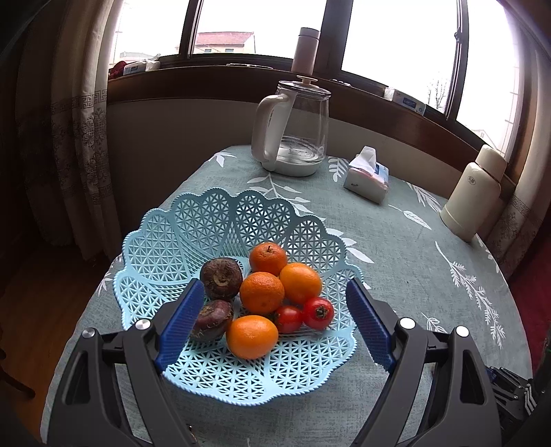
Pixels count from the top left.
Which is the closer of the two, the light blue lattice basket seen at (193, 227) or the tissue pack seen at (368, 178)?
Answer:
the light blue lattice basket
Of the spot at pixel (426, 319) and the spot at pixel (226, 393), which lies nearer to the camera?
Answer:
the spot at pixel (226, 393)
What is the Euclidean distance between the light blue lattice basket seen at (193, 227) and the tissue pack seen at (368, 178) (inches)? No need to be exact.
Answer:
14 inches
